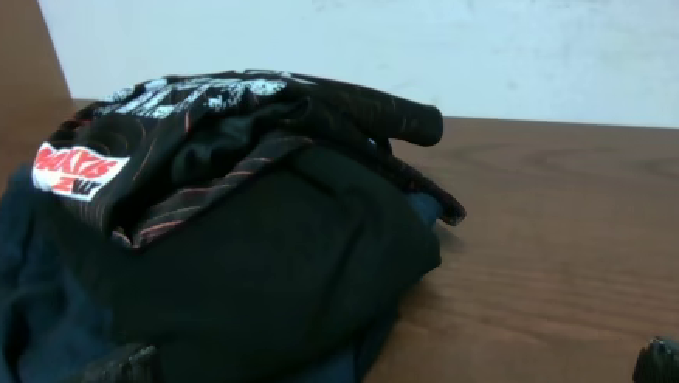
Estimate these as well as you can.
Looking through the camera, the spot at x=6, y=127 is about 64.8 cm away.
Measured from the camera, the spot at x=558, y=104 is 57.5 cm away.
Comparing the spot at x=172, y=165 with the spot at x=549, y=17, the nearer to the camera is the spot at x=172, y=165.
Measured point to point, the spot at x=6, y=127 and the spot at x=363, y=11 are 44.7 cm apart.
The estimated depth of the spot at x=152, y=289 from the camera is 22.1 cm.
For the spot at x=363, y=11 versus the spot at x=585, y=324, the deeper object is the spot at x=363, y=11.
